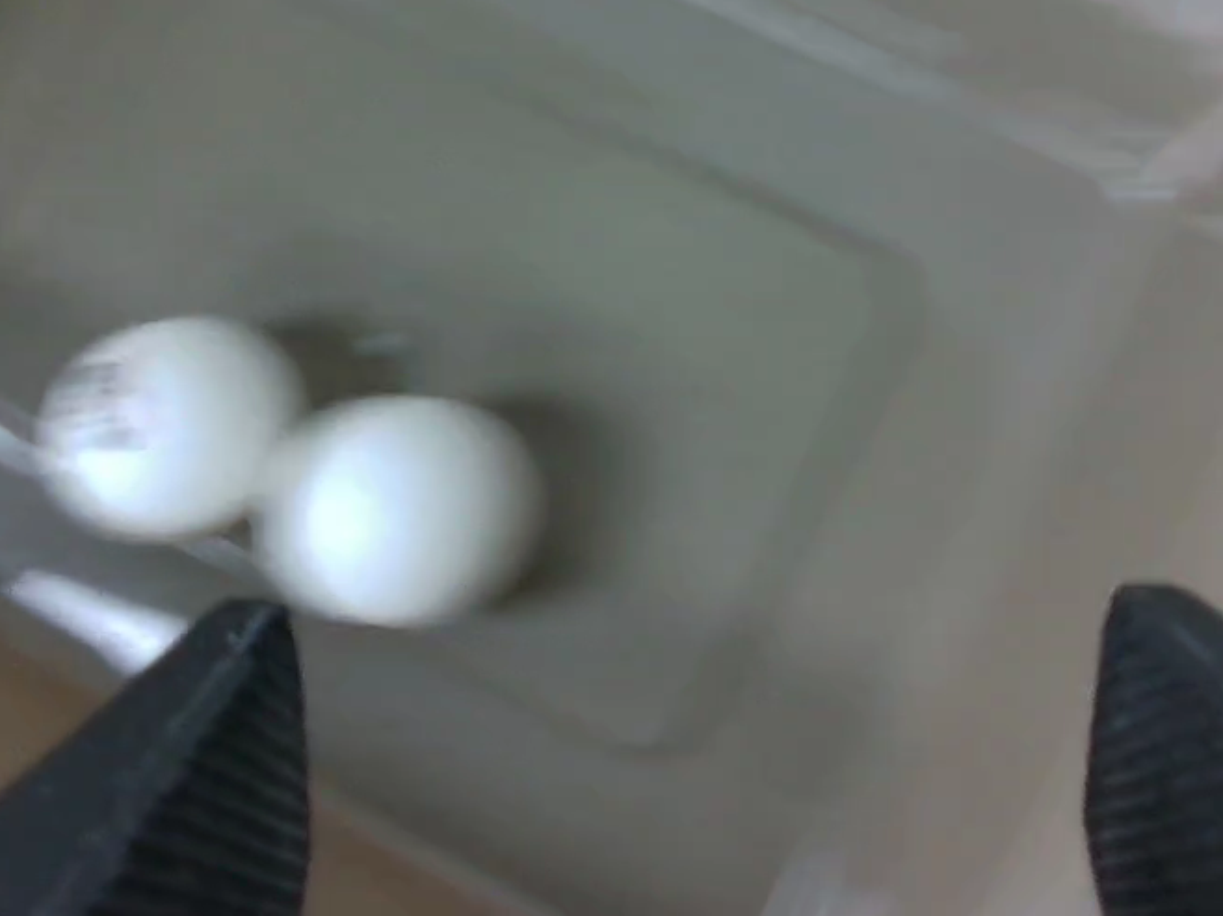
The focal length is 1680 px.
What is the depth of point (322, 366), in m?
0.318
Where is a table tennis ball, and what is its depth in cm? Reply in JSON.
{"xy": [170, 407], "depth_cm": 29.0}
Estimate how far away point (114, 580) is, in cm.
31.9
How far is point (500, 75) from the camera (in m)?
0.320
